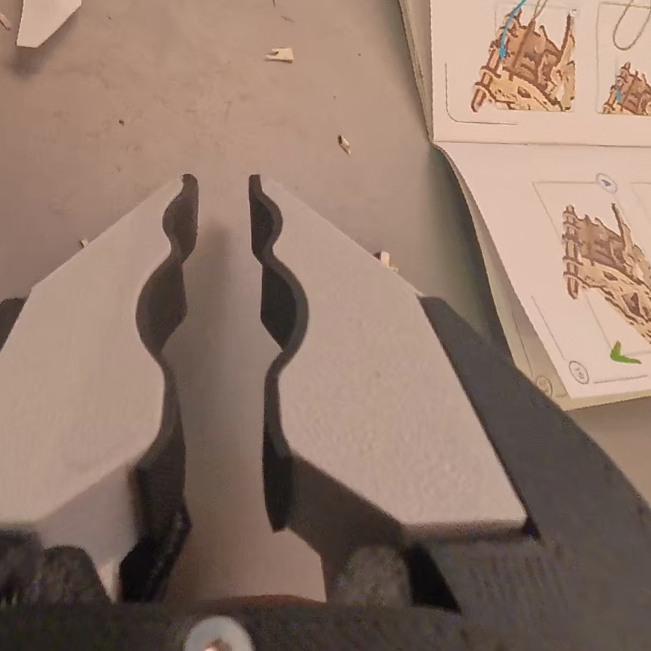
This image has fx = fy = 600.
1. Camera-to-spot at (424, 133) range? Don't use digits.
eight inches
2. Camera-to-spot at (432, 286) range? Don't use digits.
seven inches
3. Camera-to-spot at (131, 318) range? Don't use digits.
three inches
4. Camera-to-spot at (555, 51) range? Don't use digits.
eight inches
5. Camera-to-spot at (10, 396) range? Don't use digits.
three inches
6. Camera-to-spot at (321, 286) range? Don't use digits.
four inches
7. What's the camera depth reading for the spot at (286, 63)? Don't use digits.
seven inches
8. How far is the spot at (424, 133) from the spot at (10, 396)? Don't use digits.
six inches
